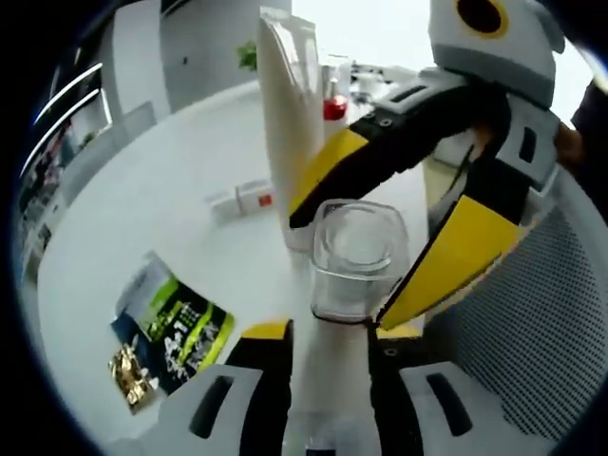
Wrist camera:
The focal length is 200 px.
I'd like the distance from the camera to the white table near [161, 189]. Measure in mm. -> 267 millimeters
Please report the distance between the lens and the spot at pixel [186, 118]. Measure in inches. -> 22.8 inches
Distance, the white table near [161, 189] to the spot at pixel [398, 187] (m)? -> 0.393 meters
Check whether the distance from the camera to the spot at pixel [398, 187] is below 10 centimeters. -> No
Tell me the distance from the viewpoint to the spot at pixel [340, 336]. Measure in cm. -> 14.5 centimeters
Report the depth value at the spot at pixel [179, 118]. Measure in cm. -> 60.8 centimeters
